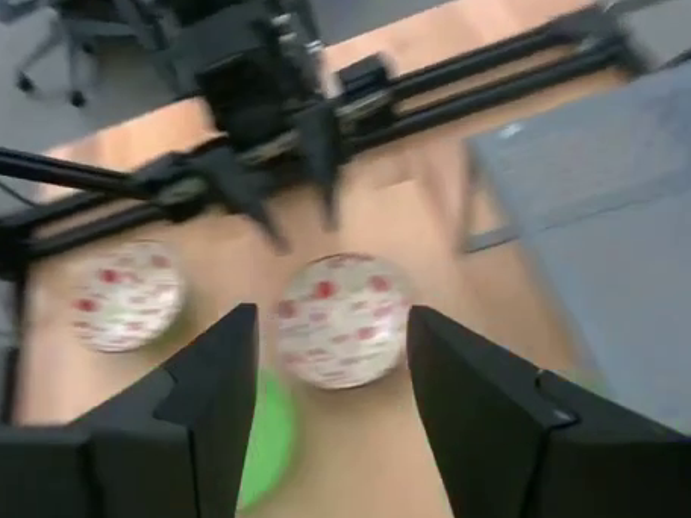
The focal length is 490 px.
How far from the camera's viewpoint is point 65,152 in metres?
0.679

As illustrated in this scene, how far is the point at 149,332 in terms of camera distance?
1.611 ft

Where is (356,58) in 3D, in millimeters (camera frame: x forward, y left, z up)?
(644, -14, 262)

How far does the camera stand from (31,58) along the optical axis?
208.6cm

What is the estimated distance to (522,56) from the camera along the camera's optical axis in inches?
22.83

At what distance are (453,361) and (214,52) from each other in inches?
11.13

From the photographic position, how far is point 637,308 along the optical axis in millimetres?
282

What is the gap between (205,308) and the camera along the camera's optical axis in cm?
50.6

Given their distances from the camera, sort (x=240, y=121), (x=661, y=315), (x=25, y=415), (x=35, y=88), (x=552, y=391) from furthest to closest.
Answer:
1. (x=35, y=88)
2. (x=25, y=415)
3. (x=240, y=121)
4. (x=661, y=315)
5. (x=552, y=391)

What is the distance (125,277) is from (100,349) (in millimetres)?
87

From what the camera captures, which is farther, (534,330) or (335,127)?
(534,330)

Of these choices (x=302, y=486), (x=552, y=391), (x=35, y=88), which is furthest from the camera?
(x=35, y=88)

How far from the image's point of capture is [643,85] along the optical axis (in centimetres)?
35.2

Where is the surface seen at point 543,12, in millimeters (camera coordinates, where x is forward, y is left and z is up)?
(615, -235, 296)

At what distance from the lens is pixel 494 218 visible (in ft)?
1.637

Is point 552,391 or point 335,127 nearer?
point 552,391

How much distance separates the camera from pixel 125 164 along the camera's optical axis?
64.3 centimetres

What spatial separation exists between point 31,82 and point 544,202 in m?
2.406

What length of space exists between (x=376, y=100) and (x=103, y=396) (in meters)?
0.389

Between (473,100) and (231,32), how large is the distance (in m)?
0.327

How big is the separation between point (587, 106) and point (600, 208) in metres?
0.082

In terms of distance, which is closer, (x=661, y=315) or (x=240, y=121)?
(x=661, y=315)

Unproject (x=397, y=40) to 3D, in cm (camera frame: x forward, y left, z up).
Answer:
(64.4, -6.6, 28.3)
